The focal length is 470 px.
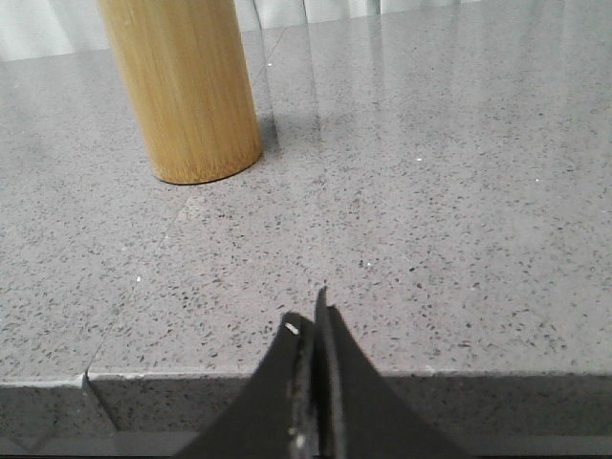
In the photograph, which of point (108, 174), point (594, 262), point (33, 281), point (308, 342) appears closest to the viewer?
point (308, 342)

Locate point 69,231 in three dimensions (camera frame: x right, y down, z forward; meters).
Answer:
(-0.142, 0.008, 0.288)

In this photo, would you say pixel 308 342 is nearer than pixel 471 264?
Yes

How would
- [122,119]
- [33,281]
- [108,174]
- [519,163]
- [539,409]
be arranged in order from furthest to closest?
[122,119], [108,174], [519,163], [33,281], [539,409]

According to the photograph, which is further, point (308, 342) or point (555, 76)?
point (555, 76)

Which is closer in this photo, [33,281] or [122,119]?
[33,281]

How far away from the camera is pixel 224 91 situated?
293 millimetres

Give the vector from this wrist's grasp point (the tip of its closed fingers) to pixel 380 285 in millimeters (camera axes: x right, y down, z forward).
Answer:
(31, -2, 94)

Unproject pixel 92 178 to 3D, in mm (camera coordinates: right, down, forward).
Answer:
(-155, -30, 350)

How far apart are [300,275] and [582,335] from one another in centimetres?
11.6

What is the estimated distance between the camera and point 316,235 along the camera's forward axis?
24.9 cm

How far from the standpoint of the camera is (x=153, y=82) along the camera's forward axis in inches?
11.06

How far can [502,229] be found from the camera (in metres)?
0.23

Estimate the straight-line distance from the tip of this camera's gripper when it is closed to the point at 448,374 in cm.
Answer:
7.5

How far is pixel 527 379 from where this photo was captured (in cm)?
16.5

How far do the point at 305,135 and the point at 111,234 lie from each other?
16.0 cm

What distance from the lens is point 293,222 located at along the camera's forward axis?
263 mm

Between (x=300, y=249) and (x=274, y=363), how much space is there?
15.4 cm

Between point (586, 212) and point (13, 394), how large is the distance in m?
0.27

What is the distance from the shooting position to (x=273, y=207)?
0.914 ft

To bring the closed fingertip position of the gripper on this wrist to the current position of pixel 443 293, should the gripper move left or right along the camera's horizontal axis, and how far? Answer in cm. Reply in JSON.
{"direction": "right", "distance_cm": 5.7}

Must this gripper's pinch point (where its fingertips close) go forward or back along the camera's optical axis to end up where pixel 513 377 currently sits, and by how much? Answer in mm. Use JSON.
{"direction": "forward", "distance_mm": 48}

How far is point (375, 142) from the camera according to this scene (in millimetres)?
336

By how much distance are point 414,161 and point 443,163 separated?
18mm

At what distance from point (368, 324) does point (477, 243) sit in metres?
0.07

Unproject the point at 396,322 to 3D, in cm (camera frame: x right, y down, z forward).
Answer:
(3.8, 4.2, 19.0)

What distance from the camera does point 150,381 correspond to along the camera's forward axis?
187 mm
